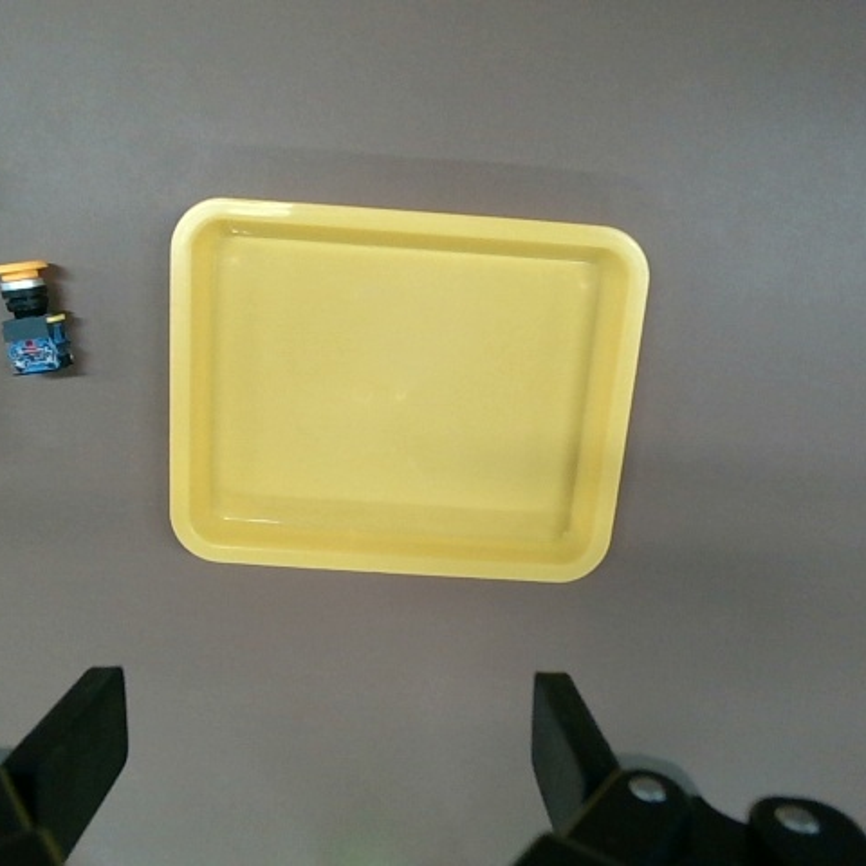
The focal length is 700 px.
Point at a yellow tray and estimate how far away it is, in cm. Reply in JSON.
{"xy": [401, 383], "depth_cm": 52.8}
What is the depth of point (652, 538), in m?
0.56
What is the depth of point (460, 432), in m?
0.54
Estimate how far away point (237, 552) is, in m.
0.53
